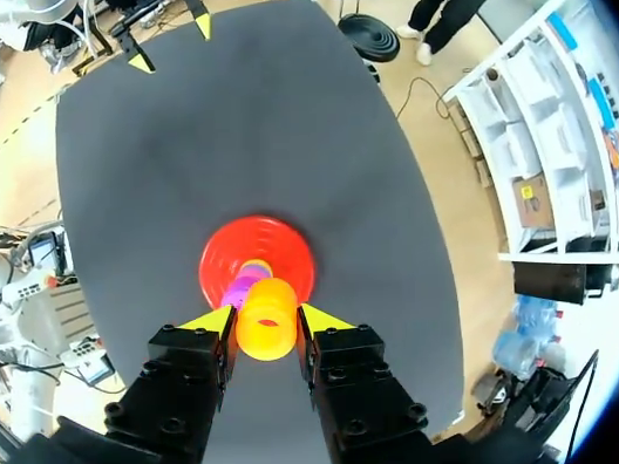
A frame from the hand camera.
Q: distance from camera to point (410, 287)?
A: 40.8 cm
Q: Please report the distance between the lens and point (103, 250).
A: 32.3 cm
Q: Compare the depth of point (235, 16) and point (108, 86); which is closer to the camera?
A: point (108, 86)
